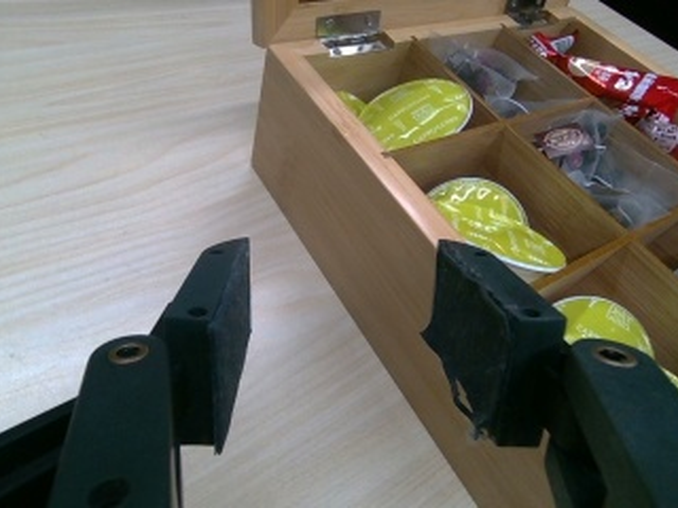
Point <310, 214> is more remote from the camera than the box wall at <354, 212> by thirty-one millimetres.
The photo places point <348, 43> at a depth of two hundred twenty-three millimetres.
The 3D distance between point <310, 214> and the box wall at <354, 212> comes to thirty-seven millimetres.
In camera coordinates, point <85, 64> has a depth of two hundred eighty millimetres.
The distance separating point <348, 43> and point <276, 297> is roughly one hundred twenty-seven millimetres.
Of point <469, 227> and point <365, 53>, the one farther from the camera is point <365, 53>.
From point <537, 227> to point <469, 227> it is fifty-five millimetres.
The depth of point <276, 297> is two hundred fourteen millimetres.
